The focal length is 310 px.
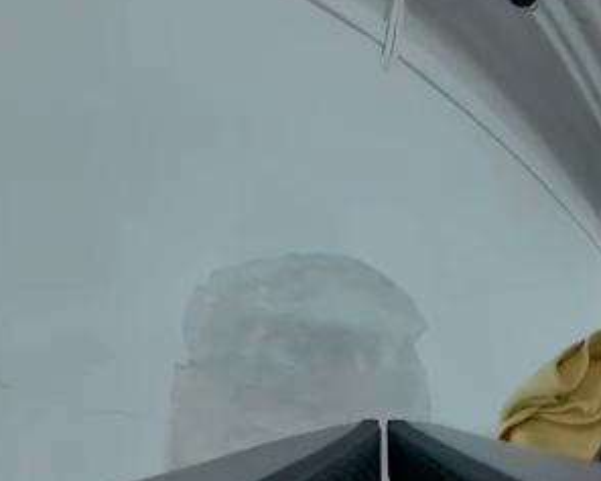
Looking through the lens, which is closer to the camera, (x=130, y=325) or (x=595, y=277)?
(x=130, y=325)

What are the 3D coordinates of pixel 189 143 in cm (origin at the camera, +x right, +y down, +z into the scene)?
(-17.1, -14.8, 46.8)

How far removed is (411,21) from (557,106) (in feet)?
4.51

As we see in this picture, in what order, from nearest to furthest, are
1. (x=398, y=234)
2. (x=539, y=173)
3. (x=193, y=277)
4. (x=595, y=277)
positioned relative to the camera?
(x=193, y=277) < (x=398, y=234) < (x=539, y=173) < (x=595, y=277)

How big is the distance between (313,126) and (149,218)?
337mm

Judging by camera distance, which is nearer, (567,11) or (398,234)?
(398,234)

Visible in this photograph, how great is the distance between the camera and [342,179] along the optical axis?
1.917ft

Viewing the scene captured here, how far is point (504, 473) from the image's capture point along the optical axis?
5.2 cm

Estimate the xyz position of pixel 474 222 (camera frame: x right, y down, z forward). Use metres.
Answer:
(0.481, -0.060, 0.767)

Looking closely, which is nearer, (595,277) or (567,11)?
(567,11)

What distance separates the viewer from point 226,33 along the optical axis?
539 mm

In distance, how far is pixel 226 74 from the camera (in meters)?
0.52

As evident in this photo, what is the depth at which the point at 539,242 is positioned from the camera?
972mm

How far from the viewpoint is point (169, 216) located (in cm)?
43.1

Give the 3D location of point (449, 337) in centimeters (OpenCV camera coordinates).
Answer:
(33.8, 22.5, 62.2)

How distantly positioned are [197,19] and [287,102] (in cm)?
23.4

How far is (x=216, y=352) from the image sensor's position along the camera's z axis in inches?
15.66

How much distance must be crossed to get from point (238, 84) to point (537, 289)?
112.2 cm

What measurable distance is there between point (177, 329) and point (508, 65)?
5.659ft

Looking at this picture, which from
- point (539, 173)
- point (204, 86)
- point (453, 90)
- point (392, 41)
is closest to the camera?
point (204, 86)

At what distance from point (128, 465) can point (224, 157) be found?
1.474 feet

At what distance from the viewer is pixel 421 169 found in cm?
70.8

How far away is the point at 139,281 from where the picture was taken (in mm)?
394
